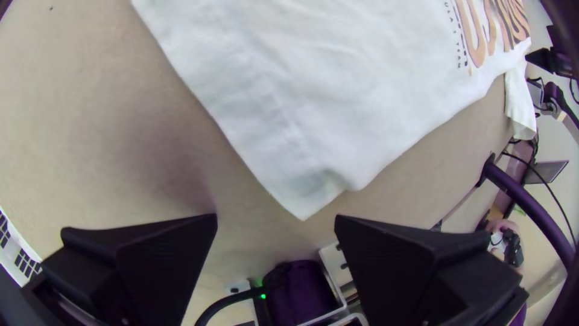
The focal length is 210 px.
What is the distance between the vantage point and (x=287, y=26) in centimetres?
7.7

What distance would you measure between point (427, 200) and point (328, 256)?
4.95 inches

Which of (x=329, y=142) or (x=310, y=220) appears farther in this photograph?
(x=310, y=220)

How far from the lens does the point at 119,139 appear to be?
8.2 centimetres

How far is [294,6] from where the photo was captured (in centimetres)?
7.2

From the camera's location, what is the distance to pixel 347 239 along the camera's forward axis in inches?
3.82

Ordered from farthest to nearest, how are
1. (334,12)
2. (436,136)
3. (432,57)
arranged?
(436,136), (432,57), (334,12)

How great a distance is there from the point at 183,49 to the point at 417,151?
0.166m

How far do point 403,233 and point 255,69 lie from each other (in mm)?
87

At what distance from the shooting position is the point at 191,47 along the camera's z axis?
0.072 m

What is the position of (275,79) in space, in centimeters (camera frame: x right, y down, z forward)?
(0.0, -3.8, 8.6)

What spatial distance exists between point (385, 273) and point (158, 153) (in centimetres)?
11.3

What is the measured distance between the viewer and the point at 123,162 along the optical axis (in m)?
0.088

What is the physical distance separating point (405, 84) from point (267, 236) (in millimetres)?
134

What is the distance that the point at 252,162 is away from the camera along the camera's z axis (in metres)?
0.103

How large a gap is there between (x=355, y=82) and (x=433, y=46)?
7.8 cm

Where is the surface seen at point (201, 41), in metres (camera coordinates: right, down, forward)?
(-0.031, -0.052, 0.072)

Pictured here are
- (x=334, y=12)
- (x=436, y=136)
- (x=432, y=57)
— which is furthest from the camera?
(x=436, y=136)

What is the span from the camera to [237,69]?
0.081m

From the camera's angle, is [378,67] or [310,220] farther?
[310,220]

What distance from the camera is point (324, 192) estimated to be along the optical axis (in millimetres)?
121

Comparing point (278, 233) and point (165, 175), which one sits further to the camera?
point (278, 233)

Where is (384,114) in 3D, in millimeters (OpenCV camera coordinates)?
(63, -30, 106)
